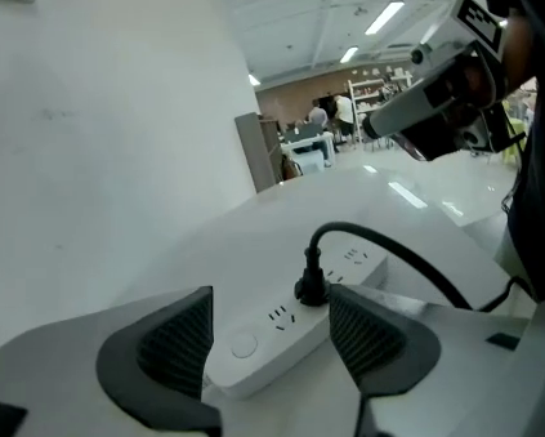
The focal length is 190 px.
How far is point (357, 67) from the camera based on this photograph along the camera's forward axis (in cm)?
410.5

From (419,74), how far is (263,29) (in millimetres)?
3713

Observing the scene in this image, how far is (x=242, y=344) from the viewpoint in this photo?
16.5 centimetres

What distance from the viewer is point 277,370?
15.5 centimetres

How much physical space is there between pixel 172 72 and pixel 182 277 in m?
0.628

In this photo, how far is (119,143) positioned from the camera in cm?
31.7

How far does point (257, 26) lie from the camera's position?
2230mm

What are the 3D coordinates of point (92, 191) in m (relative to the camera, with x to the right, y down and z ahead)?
(-0.308, -0.037, 0.259)

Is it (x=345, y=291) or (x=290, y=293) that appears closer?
(x=345, y=291)

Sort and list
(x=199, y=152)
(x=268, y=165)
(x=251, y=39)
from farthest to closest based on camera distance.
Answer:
(x=251, y=39)
(x=268, y=165)
(x=199, y=152)

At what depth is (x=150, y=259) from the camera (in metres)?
0.373

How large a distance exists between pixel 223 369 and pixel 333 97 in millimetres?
5731

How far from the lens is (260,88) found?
4.326 m

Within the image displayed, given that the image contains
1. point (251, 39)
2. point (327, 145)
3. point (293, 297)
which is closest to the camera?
point (293, 297)

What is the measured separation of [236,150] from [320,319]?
99.7cm

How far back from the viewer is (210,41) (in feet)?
2.742

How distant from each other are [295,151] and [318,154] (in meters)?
0.594

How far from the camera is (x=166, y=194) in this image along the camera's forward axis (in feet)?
1.483

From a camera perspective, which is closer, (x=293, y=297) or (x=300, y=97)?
(x=293, y=297)

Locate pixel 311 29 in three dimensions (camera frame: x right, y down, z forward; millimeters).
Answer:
(731, -3498, 2580)

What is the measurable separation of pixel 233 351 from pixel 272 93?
213.95 inches

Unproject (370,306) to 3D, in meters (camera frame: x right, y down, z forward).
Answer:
(0.035, 0.033, 0.065)
